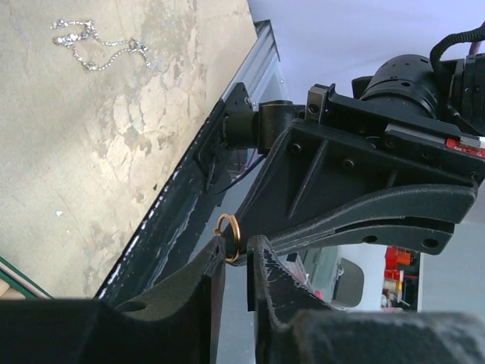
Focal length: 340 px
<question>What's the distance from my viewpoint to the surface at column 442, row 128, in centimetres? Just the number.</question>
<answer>16</answer>
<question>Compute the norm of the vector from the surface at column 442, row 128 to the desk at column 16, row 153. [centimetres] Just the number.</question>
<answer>32</answer>
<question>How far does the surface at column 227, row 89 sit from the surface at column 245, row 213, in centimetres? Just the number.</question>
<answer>47</answer>
